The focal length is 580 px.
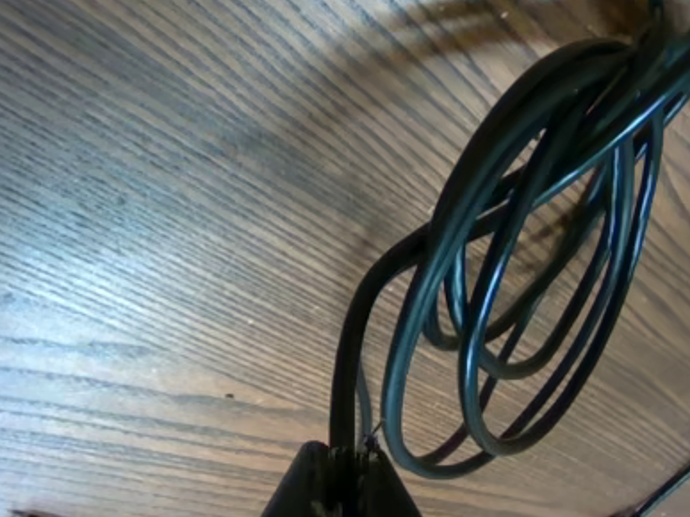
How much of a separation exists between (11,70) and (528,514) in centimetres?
32.8

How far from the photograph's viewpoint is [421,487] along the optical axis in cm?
29.4

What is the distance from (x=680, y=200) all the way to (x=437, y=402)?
129mm

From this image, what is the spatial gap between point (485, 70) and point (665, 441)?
0.251 m

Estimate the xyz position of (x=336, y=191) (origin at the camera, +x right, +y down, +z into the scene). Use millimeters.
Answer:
(-3, -22, 190)

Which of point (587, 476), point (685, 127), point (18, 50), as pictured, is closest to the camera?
point (18, 50)

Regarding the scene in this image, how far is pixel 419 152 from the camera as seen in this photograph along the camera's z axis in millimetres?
189

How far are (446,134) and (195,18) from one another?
0.083 meters

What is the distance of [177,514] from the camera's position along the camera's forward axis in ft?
0.874

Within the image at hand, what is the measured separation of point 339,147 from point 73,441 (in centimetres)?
15.8

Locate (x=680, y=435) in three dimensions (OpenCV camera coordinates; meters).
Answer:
(0.186, 0.098, 0.316)

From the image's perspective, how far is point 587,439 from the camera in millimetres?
299

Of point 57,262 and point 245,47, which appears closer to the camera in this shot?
point 245,47

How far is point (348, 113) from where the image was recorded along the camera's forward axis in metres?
0.177

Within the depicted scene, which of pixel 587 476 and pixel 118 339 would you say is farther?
pixel 587 476

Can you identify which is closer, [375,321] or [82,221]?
[82,221]

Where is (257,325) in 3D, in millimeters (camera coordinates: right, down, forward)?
(-32, 25, 215)

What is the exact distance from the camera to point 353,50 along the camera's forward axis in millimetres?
167

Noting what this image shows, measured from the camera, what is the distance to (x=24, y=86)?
6.11 inches

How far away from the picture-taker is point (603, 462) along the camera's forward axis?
0.315 meters

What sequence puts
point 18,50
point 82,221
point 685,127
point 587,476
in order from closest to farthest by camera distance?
point 18,50
point 82,221
point 685,127
point 587,476

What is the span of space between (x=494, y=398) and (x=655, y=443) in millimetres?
121

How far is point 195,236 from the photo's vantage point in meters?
0.189
